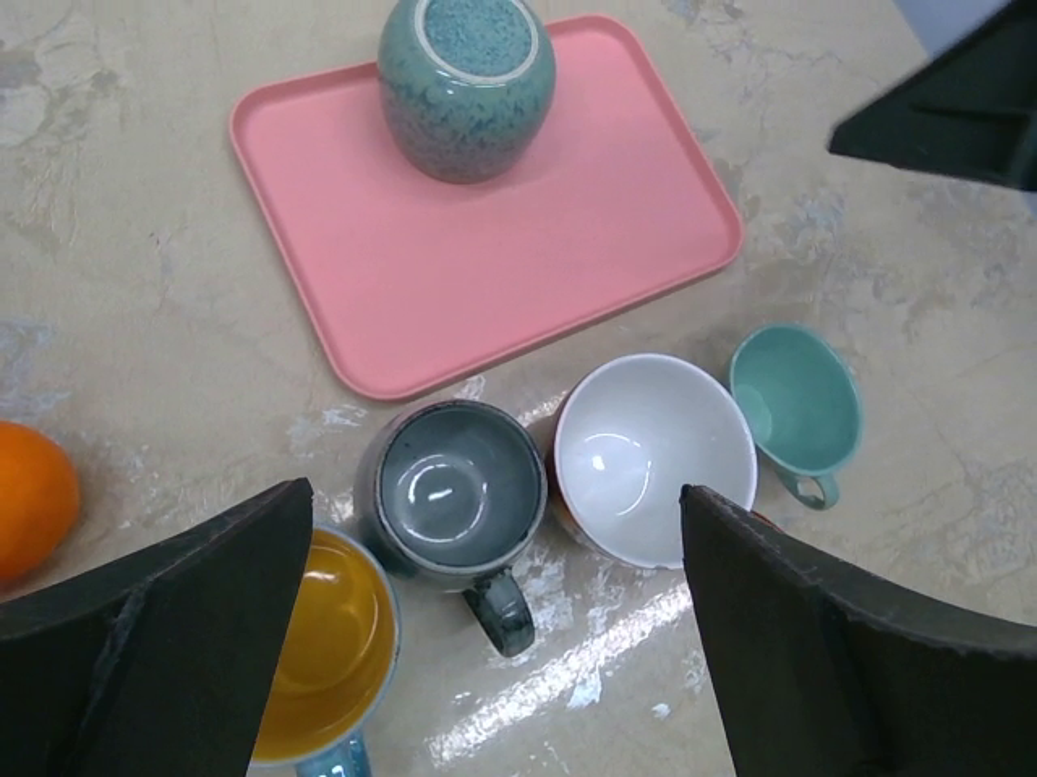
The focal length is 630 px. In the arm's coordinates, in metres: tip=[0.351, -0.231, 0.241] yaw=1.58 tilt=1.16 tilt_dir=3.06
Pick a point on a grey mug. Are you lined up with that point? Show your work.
Grey mug: at (451, 486)
Going straight down, the gripper lands at: (425, 551)
Gap right in the image ≈ 0.013 m
Gap up in the image ≈ 0.037 m
Image right, in the arm's axes = (cos(yaw), sin(yaw)) = (cos(1.58), sin(1.58)) = (-0.009, 1.000)
Image up, in the arm's axes = (-sin(yaw), cos(yaw)) = (-1.000, -0.009)
Move = gap right × image right + gap up × image up = 0.013 × (-0.009, 1.000) + 0.037 × (-1.000, -0.009) = (-0.037, 0.013) m
Target = tip + move = (0.351, -0.231) + (-0.037, 0.013) = (0.314, -0.218) m
Distance to move = √((-0.037)² + 0.013²) = 0.039 m
Lined up (within 0.02 m)? 0.039 ≥ 0.02, so no
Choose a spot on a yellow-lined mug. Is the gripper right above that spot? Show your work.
Yellow-lined mug: at (326, 646)
Going straight down, the gripper lands at: (425, 551)
Gap right in the image ≈ -0.042 m
Gap up in the image ≈ -0.043 m
Image right, in the arm's axes = (cos(yaw), sin(yaw)) = (cos(1.58), sin(1.58)) = (-0.009, 1.000)
Image up, in the arm's axes = (-sin(yaw), cos(yaw)) = (-1.000, -0.009)
Move = gap right × image right + gap up × image up = -0.042 × (-0.009, 1.000) + (-0.043) × (-1.000, -0.009) = (0.043, -0.042) m
Target = tip + move = (0.351, -0.231) + (0.043, -0.042) = (0.394, -0.273) m
Distance to move = √(0.043² + (-0.042)²) = 0.060 m
Lined up (within 0.02 m)? 0.060 ≥ 0.02, so no
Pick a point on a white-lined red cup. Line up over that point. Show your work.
White-lined red cup: at (652, 455)
Going straight down, the gripper lands at: (425, 551)
Gap right in the image ≈ 0.136 m
Gap up in the image ≈ 0.060 m
Image right, in the arm's axes = (cos(yaw), sin(yaw)) = (cos(1.58), sin(1.58)) = (-0.009, 1.000)
Image up, in the arm's axes = (-sin(yaw), cos(yaw)) = (-1.000, -0.009)
Move = gap right × image right + gap up × image up = 0.136 × (-0.009, 1.000) + 0.060 × (-1.000, -0.009) = (-0.061, 0.135) m
Target = tip + move = (0.351, -0.231) + (-0.061, 0.135) = (0.290, -0.096) m
Distance to move = √((-0.061)² + 0.135²) = 0.148 m
Already lined up (within 0.02 m)? 0.148 ≥ 0.02, so no
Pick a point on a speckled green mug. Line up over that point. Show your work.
Speckled green mug: at (469, 83)
Going straight down, the gripper lands at: (425, 551)
Gap right in the image ≈ 0.005 m
Gap up in the image ≈ 0.243 m
Image right, in the arm's axes = (cos(yaw), sin(yaw)) = (cos(1.58), sin(1.58)) = (-0.009, 1.000)
Image up, in the arm's axes = (-sin(yaw), cos(yaw)) = (-1.000, -0.009)
Move = gap right × image right + gap up × image up = 0.005 × (-0.009, 1.000) + 0.243 × (-1.000, -0.009) = (-0.243, 0.003) m
Target = tip + move = (0.351, -0.231) + (-0.243, 0.003) = (0.108, -0.228) m
Distance to move = √((-0.243)² + 0.003²) = 0.243 m
Already lined up (within 0.02 m)? 0.243 ≥ 0.02, so no
